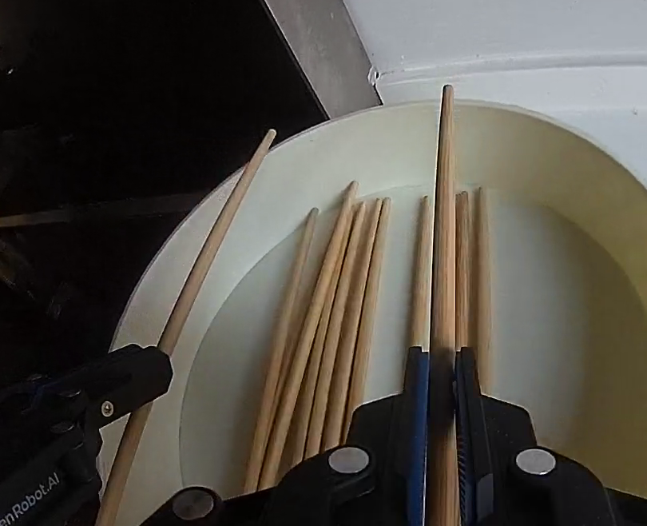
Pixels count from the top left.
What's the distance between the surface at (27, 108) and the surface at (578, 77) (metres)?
0.51 m
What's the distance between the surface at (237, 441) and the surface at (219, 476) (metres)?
0.02 m
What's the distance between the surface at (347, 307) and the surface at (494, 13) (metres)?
0.21 m
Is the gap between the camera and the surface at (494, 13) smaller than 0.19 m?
No
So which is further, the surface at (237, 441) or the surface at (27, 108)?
The surface at (27, 108)
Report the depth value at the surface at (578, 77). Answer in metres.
0.29 m
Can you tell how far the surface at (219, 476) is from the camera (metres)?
0.24 m
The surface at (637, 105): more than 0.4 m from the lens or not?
No
